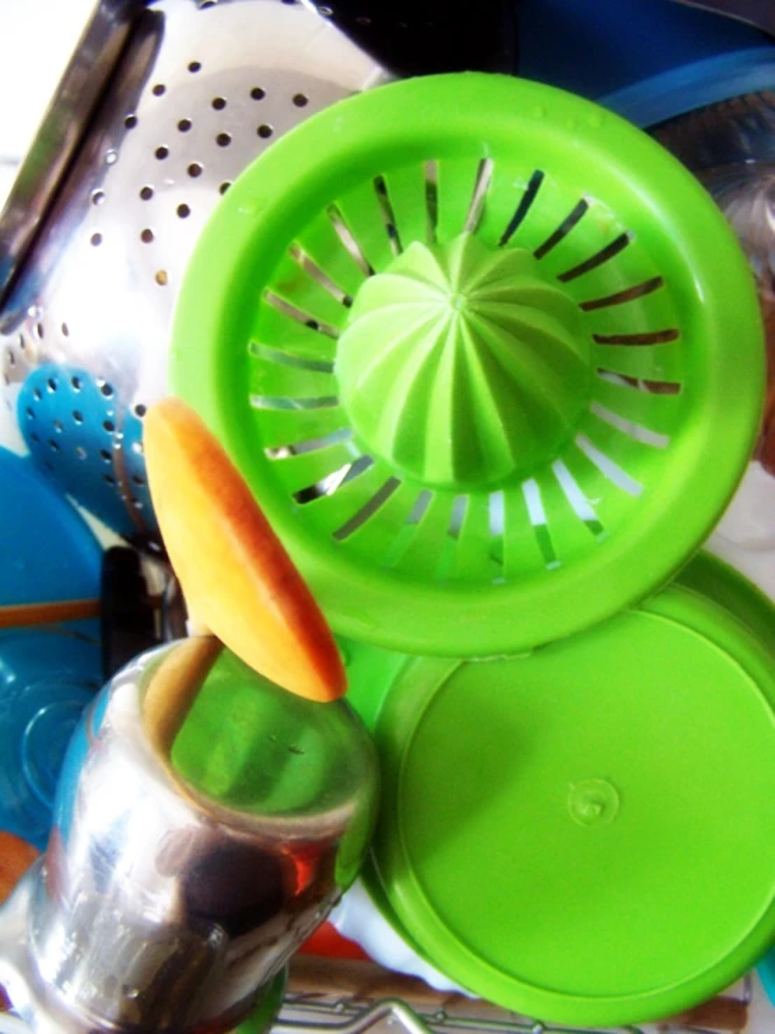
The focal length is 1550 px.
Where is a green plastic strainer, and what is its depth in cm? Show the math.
Pixel: (474, 358)
Endpoints: (273, 149), (672, 572)
Span in pixels = sqrt((672 - 273)^2 + (572 - 149)^2) = 581 px
Real span ≈ 13.0 cm
Depth = focal length * real span / span in pixels = 1550 * 13.0 / 581 = 34.7 cm
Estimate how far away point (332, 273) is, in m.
0.357
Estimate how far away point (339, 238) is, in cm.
35.5
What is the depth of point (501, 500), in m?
0.369
